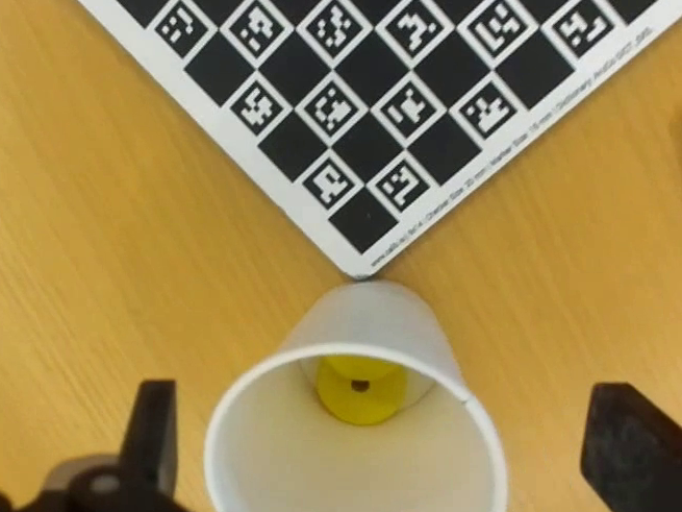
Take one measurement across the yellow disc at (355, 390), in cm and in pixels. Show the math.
True size ≈ 3.5 cm
Edge pixels: (316, 385), (404, 397)
Size in the image = √((404 − 316)² + (397 − 385)²) = 89 px
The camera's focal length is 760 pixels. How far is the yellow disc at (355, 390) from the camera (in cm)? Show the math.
Distance = focal length × true size ÷ size in the image = 760 × 3.5 ÷ 89 = 29.9 cm
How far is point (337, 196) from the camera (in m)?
0.296
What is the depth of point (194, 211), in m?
0.322
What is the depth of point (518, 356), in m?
0.312
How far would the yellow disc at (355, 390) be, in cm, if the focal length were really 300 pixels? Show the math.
Distance = focal length × true size ÷ size in the image = 300 × 3.5 ÷ 89 = 11.8 cm
